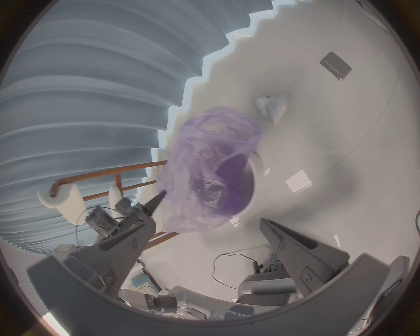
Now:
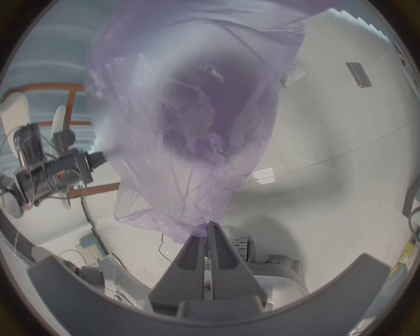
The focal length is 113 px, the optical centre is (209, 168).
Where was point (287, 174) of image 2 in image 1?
[298, 194]
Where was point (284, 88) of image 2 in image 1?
[275, 125]
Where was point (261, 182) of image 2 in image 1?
[279, 205]
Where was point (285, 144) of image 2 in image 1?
[290, 171]
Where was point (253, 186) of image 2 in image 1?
[274, 209]
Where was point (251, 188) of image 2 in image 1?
[274, 212]
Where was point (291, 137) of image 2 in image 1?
[293, 163]
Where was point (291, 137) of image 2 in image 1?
[292, 164]
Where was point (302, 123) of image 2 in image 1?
[299, 149]
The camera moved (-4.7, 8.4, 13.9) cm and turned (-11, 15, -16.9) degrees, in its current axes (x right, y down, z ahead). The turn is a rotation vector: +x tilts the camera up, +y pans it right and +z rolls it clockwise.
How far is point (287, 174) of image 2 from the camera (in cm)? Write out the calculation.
Match in image 1: (298, 194)
Lens distortion: too large to triangulate
Depth by eye ≈ 33.4 cm
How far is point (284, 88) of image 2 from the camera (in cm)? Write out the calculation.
Match in image 1: (275, 125)
Lens distortion: too large to triangulate
Depth by eye ≈ 29.2 cm
